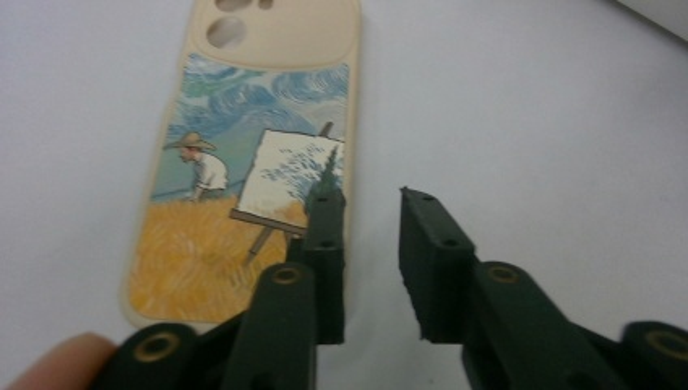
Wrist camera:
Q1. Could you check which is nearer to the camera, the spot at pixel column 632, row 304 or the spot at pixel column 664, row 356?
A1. The spot at pixel column 664, row 356

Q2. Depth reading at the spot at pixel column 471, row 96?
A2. 17.6 cm

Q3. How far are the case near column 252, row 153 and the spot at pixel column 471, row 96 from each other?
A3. 11.1 cm

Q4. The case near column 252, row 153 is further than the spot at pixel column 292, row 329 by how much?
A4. 8.9 cm

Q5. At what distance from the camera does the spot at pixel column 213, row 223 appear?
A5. 13.5 cm

